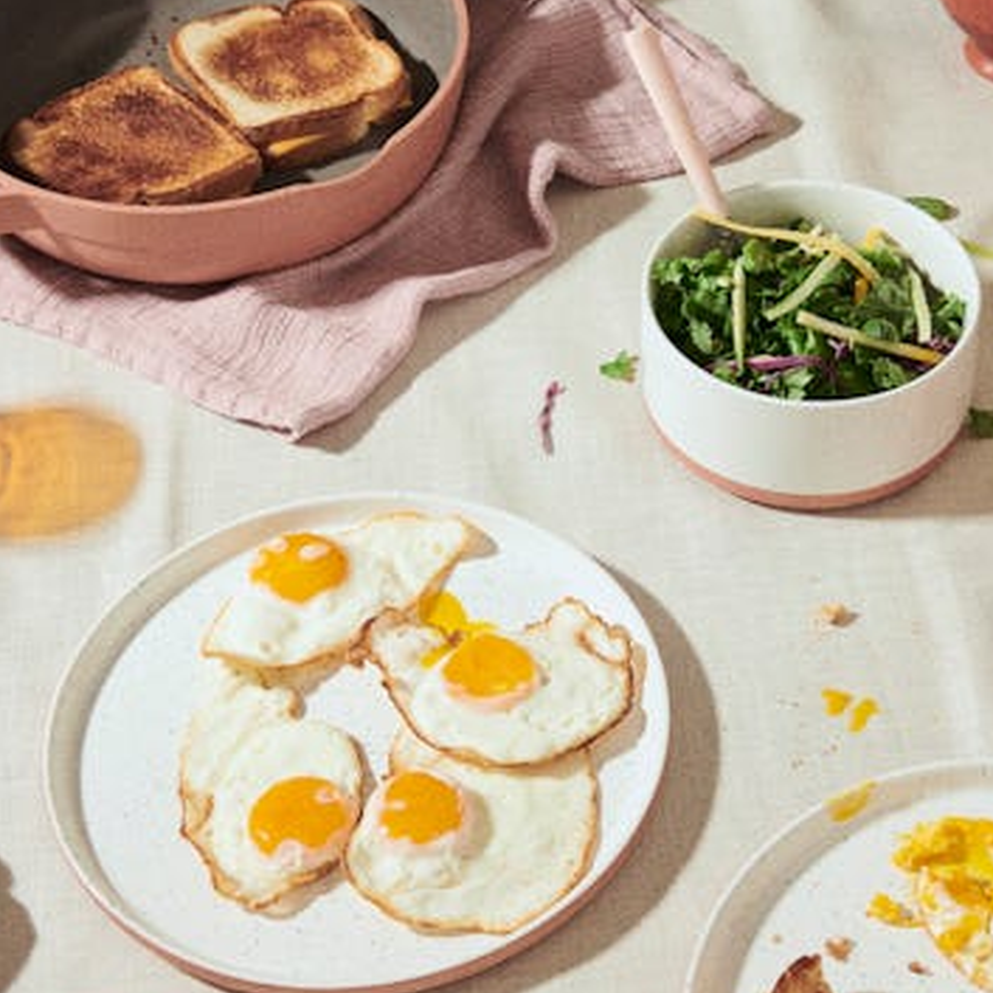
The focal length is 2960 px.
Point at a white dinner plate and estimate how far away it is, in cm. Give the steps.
Position in the image: (153, 713)
Endpoints: (57, 831), (659, 668)
Span in pixels = sqrt((659 - 57)**2 + (831 - 668)**2) = 624 px
Actual span ~ 24.5 cm
Distance from the camera = focal length * actual span / span in pixels = 2960 * 24.5 / 624 = 116.2 cm
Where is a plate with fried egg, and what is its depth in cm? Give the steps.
Position in the image: (355, 746)
Endpoints: (52, 808), (665, 679)
Span in pixels = sqrt((665 - 52)**2 + (808 - 679)**2) = 626 px
Actual span ~ 24.6 cm
Distance from the camera = focal length * actual span / span in pixels = 2960 * 24.6 / 626 = 116.3 cm
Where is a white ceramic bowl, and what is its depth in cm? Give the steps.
Position in the image: (817, 426)
Endpoints: (713, 482), (943, 226)
Span in pixels = sqrt((943 - 713)**2 + (482 - 226)**2) = 344 px
Actual span ~ 14.5 cm
Distance from the camera = focal length * actual span / span in pixels = 2960 * 14.5 / 344 = 124.8 cm
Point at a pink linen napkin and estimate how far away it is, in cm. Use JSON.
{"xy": [347, 288], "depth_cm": 138.2}
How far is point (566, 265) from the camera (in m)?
1.405
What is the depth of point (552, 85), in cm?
147.7
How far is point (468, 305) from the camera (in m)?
1.385
